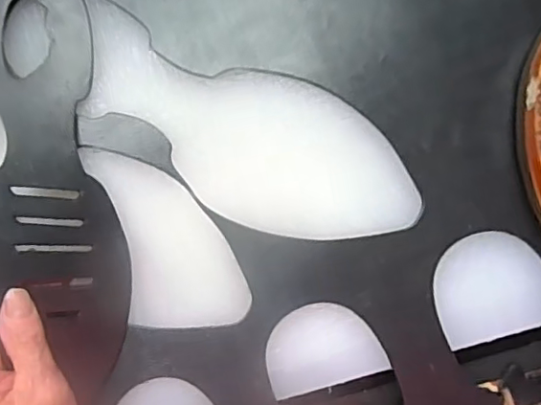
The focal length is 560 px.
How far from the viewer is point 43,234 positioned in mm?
315

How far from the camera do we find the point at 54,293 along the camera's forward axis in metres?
0.317

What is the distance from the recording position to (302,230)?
0.367 m

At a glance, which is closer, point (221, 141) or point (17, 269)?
point (17, 269)

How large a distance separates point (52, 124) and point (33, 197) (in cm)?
5.3

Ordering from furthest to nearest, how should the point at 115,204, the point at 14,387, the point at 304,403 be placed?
the point at 304,403 → the point at 115,204 → the point at 14,387

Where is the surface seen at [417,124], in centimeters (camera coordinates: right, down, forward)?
(8.9, -4.8, 38.1)

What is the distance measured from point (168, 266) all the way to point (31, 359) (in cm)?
10.7

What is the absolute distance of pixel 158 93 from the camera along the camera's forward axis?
14.40 inches

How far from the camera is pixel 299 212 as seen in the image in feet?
1.209

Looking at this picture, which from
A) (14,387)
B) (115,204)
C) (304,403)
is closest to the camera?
(14,387)

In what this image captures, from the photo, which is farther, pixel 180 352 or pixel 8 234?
pixel 180 352

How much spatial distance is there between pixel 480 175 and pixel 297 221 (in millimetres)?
119

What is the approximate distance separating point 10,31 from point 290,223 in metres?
0.222

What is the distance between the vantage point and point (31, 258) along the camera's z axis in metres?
0.308

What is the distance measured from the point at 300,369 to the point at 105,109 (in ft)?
0.691

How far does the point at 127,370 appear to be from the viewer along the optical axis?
34.6cm

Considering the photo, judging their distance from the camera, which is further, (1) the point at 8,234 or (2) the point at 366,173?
(2) the point at 366,173

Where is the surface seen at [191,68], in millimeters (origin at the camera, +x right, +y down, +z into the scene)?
(-55, -87, 369)

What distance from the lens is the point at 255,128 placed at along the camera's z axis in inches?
14.57

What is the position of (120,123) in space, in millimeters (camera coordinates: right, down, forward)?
(-100, -51, 359)

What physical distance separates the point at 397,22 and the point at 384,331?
0.654 ft

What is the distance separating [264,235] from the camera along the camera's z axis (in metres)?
0.365
